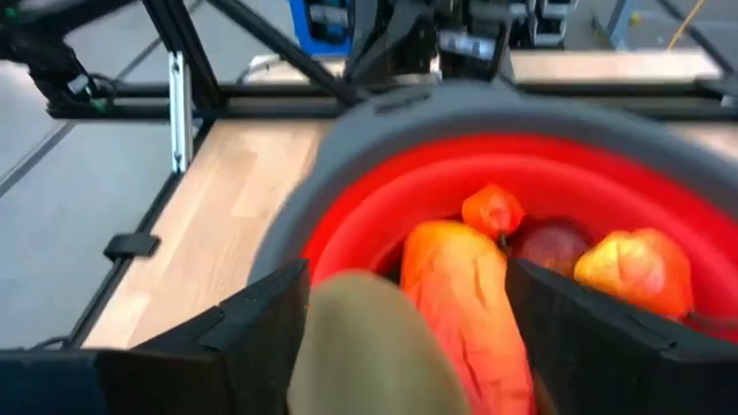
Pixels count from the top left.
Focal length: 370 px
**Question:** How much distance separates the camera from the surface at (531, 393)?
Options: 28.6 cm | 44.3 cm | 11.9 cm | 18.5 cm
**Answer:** 11.9 cm

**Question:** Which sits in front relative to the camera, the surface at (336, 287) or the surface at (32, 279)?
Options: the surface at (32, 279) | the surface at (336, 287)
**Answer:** the surface at (336, 287)

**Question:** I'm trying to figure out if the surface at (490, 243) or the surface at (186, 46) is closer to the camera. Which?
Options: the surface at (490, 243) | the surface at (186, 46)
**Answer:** the surface at (490, 243)

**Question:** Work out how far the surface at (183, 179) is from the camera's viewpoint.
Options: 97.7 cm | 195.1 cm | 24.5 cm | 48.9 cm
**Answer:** 48.9 cm

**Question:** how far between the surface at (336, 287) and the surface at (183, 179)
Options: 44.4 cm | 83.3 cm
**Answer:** 44.4 cm

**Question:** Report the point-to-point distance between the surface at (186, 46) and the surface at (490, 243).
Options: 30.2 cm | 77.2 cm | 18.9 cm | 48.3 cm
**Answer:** 48.3 cm

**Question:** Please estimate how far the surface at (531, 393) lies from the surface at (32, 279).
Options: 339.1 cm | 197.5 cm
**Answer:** 197.5 cm

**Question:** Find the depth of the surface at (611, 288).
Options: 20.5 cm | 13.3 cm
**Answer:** 13.3 cm

